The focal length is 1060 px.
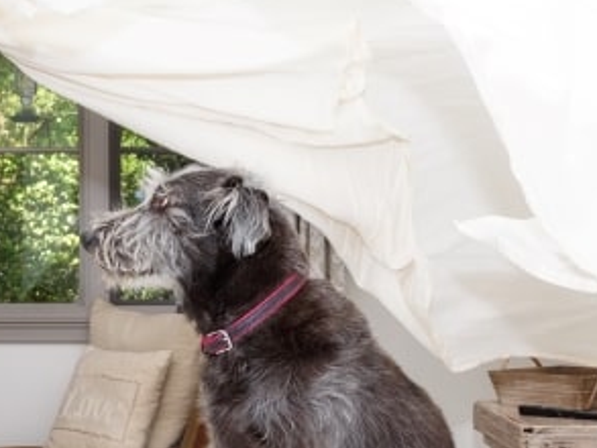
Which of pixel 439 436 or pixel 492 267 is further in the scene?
pixel 492 267

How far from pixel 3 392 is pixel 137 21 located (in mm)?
3091

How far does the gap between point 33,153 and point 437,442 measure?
12.0ft

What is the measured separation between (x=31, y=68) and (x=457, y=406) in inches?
113

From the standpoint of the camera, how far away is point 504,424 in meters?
3.19

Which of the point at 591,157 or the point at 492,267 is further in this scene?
the point at 492,267

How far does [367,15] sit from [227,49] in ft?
0.81

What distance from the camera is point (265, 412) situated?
4.64 feet

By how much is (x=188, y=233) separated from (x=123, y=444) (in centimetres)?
241

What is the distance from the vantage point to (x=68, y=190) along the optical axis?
15.9 ft

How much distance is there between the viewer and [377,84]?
78.5 inches

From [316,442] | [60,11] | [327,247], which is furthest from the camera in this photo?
[327,247]

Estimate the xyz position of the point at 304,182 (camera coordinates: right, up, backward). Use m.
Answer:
(0.01, 0.07, -1.86)

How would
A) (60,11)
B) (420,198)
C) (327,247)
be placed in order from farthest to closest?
(327,247) > (420,198) > (60,11)

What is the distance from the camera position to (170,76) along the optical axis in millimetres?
1868

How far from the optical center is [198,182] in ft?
5.25

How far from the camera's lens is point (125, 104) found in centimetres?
196

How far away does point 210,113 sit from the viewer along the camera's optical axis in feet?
6.25

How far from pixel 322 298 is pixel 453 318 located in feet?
1.59

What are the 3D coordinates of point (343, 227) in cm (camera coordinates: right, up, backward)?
(8, -1, -187)

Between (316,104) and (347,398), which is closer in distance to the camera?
(347,398)

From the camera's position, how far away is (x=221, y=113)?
6.21 ft

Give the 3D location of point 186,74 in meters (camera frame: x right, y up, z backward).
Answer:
(-0.19, 0.25, -1.86)
